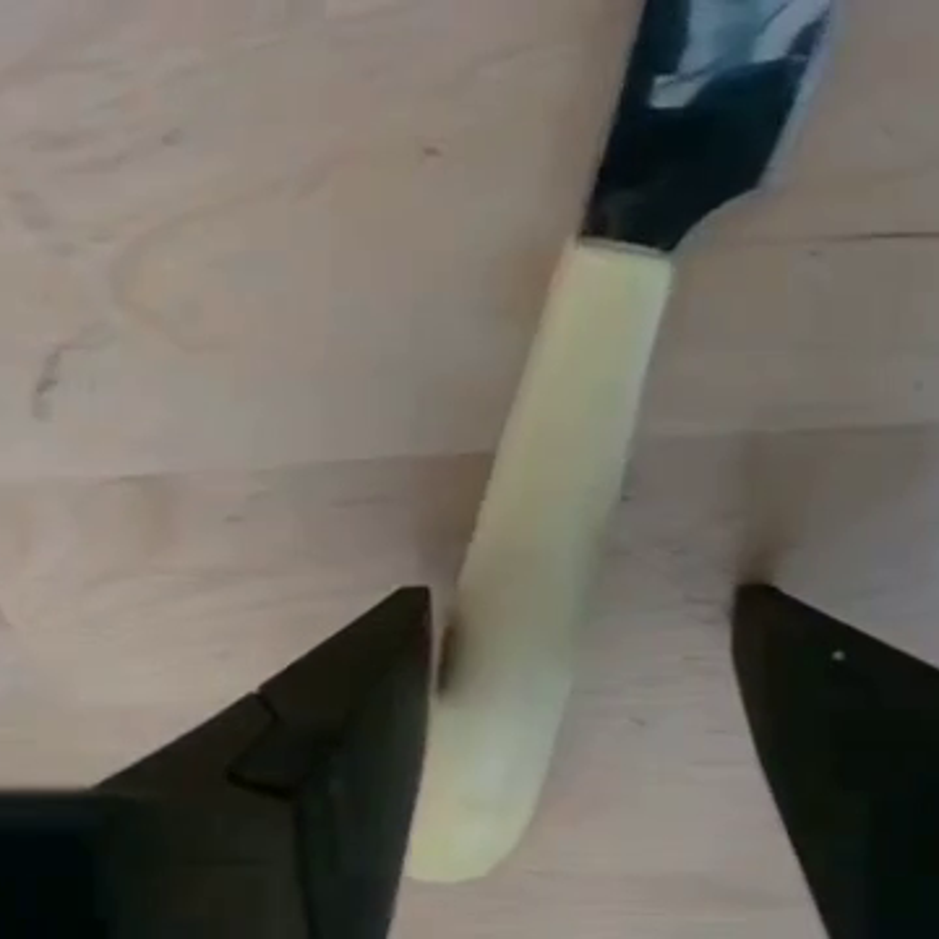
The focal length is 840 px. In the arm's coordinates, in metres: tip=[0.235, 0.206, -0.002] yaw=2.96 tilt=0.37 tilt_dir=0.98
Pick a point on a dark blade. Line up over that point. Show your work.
Dark blade: at (723, 61)
Going straight down, the gripper lands at: (580, 616)
Error right in the image ≈ 0.006 m
Error up in the image ≈ 0.067 m
Image right, in the arm's axes = (cos(yaw), sin(yaw)) = (cos(2.96), sin(2.96)) = (-0.984, 0.181)
Image up, in the arm's axes = (-sin(yaw), cos(yaw)) = (-0.181, -0.984)
Move = error right × image right + error up × image up = 0.006 × (-0.984, 0.181) + 0.067 × (-0.181, -0.984) = (-0.018, -0.065) m
Goal = tip + move = (0.235, 0.206) + (-0.018, -0.065) = (0.217, 0.141) m
Length of the move = √((-0.018)² + (-0.065)²) = 0.067 m
Lined up to begin with (within 0.02 m)? 0.067 ≥ 0.02, so no
